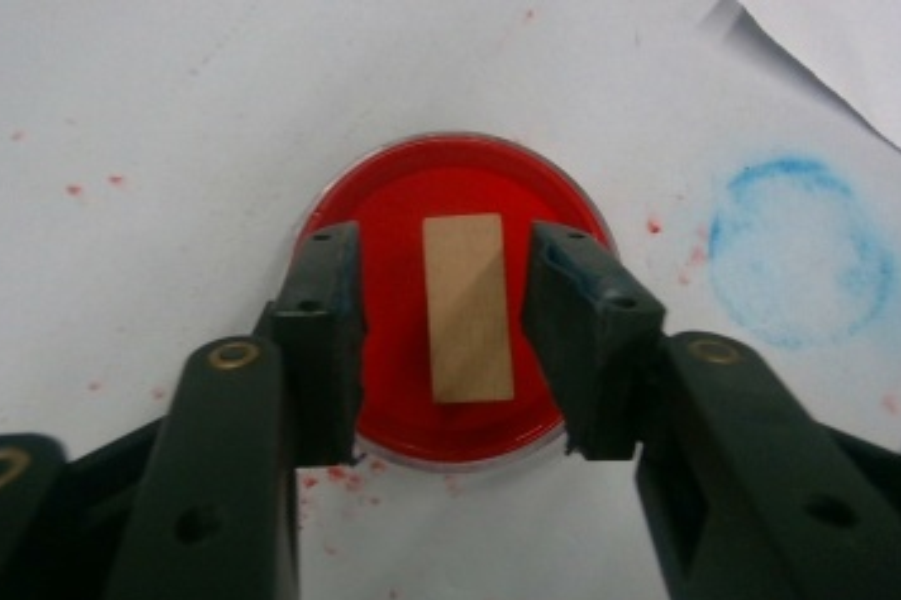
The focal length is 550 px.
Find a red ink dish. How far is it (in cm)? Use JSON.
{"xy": [454, 173], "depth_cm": 13.3}
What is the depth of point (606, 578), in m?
0.131
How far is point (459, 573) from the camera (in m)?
0.133
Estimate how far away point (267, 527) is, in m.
0.051
